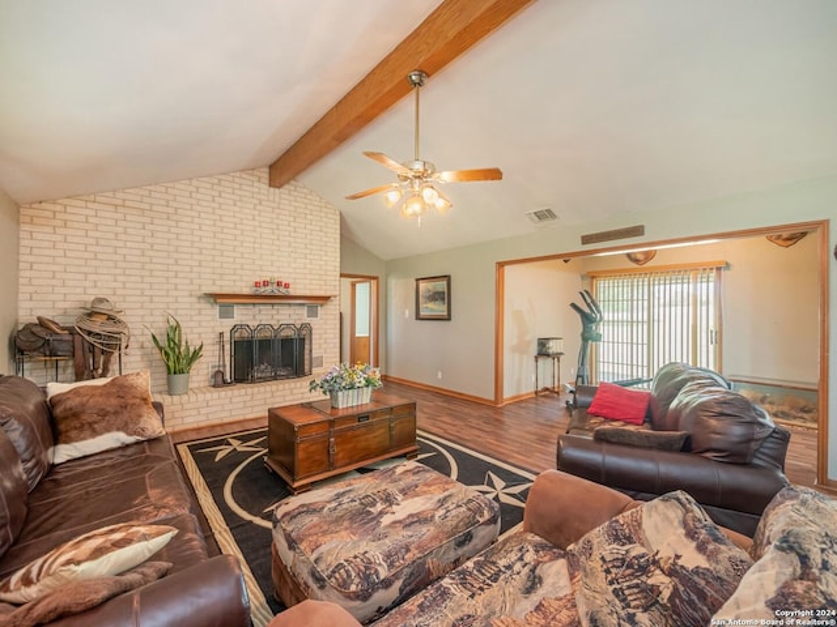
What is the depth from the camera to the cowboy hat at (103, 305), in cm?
378.1
